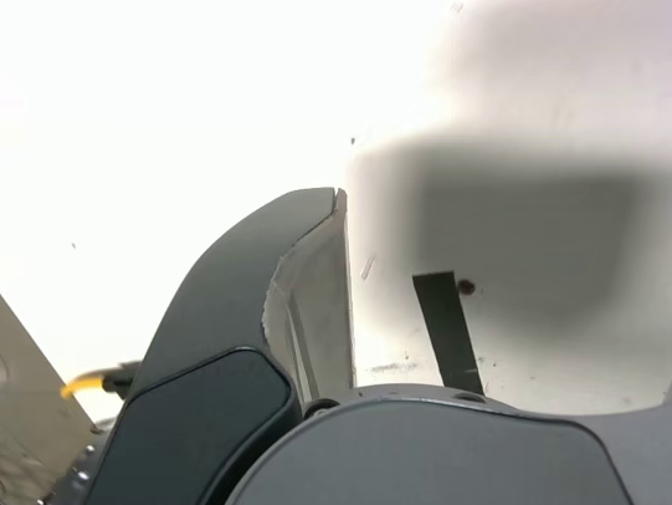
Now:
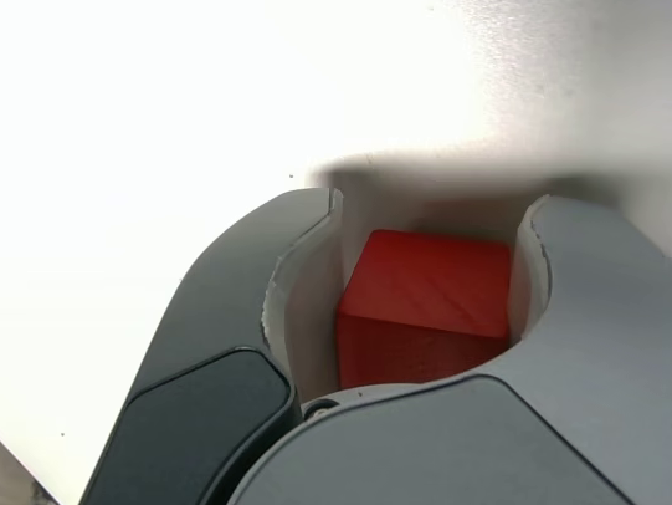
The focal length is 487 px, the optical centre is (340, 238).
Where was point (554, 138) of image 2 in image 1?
out of view
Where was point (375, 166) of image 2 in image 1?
out of view
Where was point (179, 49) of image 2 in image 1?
out of view
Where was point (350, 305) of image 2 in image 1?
out of view
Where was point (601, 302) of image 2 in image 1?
out of view
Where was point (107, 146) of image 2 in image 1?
out of view
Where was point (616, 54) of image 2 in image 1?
out of view
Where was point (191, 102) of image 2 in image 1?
out of view
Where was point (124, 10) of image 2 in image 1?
out of view
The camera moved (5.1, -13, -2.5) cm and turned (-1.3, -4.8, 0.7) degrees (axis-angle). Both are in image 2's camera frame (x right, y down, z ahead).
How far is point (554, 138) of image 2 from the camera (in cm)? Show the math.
Match in image 1: out of view, so can't triangulate
Depth ≈ 12.2 cm
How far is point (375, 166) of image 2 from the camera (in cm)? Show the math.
Match in image 1: out of view, so can't triangulate
Depth ≈ 14.2 cm
